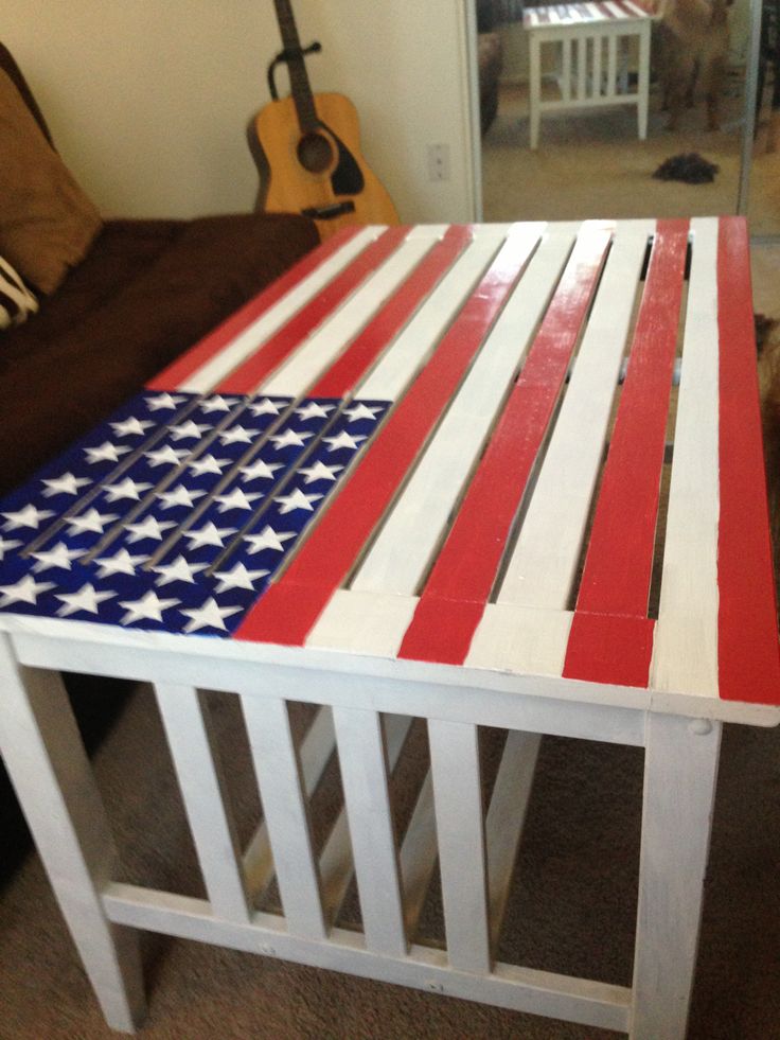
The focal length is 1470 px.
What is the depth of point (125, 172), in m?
3.998
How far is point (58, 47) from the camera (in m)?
3.697
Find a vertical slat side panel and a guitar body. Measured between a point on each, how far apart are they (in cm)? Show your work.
Vertical slat side panel: at (460, 844), depth ≈ 159.0 cm
Guitar body: at (320, 164), depth ≈ 386.4 cm
Gap in the image plane ≈ 130.7 cm
Depth gap = 386.4 - 159.0 = 227.4 cm
Total distance = √(gap in the image plane² + depth gap²) = √(130.7² + 227.4²) = 262.3 cm
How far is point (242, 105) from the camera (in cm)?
406.3
